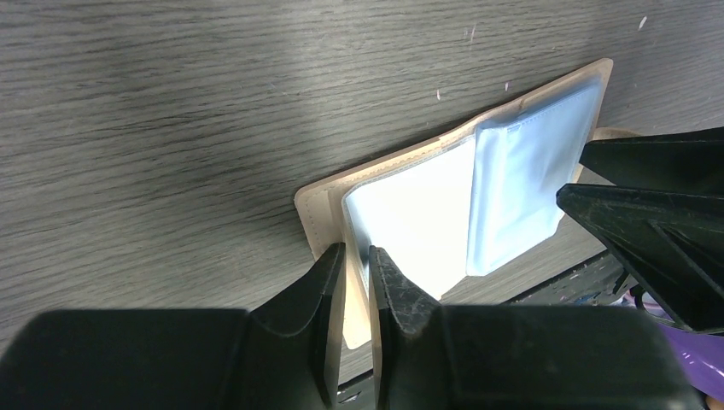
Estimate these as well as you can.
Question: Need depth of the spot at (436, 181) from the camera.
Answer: 6.0 in

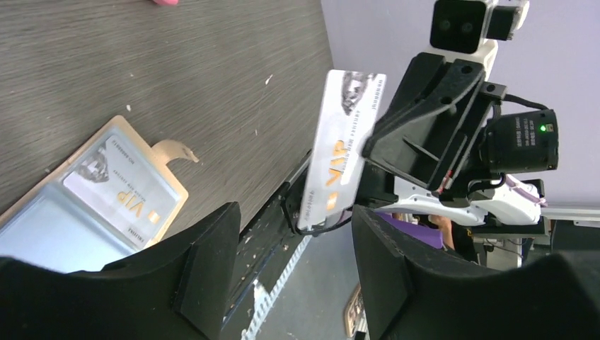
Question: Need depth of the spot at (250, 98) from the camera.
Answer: 16.5 in

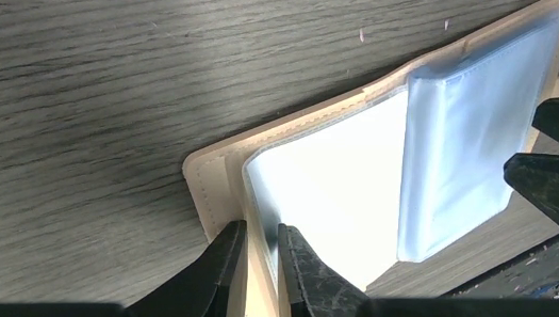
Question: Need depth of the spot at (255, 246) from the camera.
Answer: 6.3 in

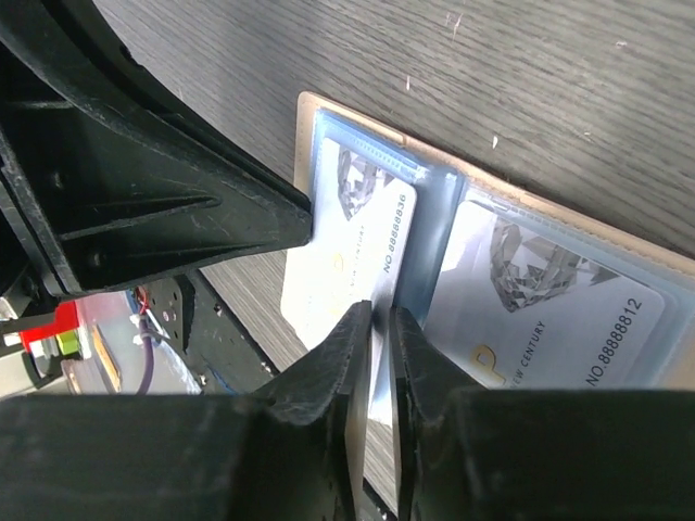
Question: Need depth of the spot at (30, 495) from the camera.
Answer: 1.3 in

